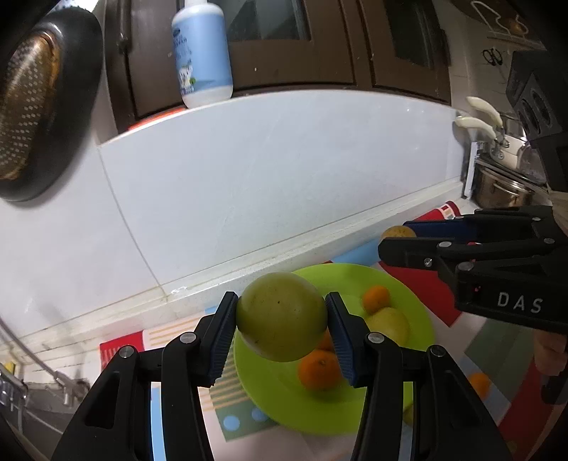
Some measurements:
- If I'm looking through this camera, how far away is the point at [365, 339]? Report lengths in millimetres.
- 73 millimetres
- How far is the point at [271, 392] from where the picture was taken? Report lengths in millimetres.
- 168 millimetres
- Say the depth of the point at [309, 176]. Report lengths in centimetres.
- 26.0 centimetres
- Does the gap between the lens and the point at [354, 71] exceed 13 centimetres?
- yes
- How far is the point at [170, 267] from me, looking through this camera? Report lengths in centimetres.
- 24.2 centimetres
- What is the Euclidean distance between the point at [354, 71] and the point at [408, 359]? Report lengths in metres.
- 0.396 metres
